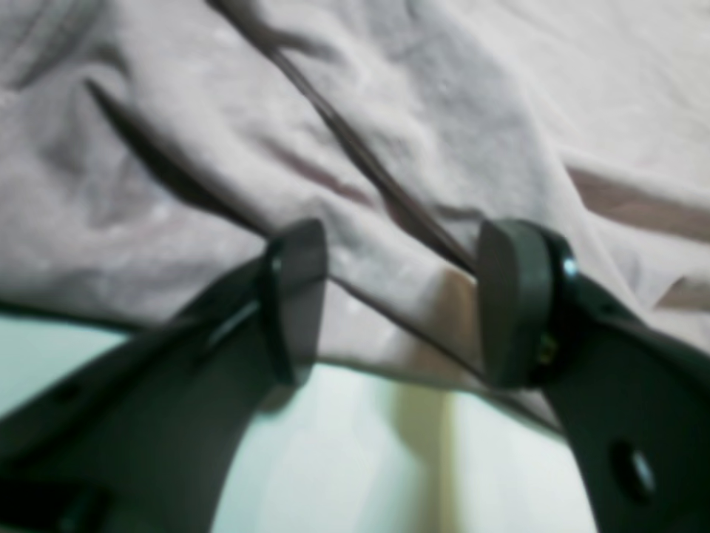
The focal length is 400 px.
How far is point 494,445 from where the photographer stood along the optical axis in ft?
0.423

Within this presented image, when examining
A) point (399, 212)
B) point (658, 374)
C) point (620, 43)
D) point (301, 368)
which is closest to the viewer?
point (658, 374)

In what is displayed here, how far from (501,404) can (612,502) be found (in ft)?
0.215

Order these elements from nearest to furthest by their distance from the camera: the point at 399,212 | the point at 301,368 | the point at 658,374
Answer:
the point at 658,374
the point at 301,368
the point at 399,212

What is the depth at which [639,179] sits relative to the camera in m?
0.168

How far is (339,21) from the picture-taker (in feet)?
0.469

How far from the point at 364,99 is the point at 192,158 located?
5.7 centimetres

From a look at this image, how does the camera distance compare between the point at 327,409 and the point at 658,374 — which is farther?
the point at 327,409

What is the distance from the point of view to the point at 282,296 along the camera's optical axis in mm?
86

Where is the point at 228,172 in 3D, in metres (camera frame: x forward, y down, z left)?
(0.118, -0.026, 0.035)

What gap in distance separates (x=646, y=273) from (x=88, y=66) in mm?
209

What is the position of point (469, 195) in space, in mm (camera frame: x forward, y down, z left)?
(138, -25, -41)

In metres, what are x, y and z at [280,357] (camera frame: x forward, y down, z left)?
(0.091, 0.020, 0.016)

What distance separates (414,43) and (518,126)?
49mm

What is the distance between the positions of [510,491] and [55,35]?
18.7cm

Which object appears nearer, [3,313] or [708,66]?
[3,313]

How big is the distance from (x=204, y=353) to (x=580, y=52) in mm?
220

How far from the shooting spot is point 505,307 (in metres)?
0.086

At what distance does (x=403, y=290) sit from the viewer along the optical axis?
12.5cm

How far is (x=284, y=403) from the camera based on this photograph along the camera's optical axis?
0.367 feet

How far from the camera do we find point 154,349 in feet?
0.215

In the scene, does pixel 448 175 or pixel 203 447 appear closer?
pixel 203 447

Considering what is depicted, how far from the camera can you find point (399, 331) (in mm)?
126
